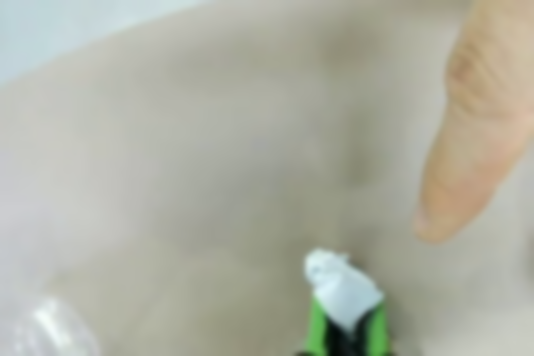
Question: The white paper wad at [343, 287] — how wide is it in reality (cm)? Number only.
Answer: 1.8

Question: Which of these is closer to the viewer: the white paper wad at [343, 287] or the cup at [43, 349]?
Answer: white paper wad

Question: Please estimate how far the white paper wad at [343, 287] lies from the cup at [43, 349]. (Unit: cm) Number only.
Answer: 17.0

